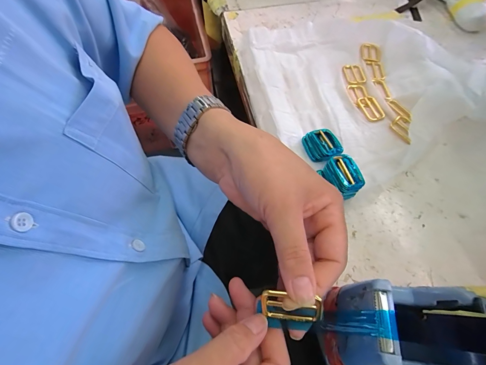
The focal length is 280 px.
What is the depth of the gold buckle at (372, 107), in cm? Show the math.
Edges: (360, 97), (378, 121)
Actual size ≈ 4.4 cm
Size in the image = √((378 - 360)² + (121 - 97)²) = 30 px
Depth = focal length · actual size / size in the image = 280 · 4.4 / 30 = 41.1 cm
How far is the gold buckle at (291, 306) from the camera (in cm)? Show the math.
Edges: (260, 302), (322, 311)
Actual size ≈ 4.6 cm
Size in the image = √((322 - 260)² + (311 - 302)²) = 63 px
Depth = focal length · actual size / size in the image = 280 · 4.6 / 63 = 20.4 cm
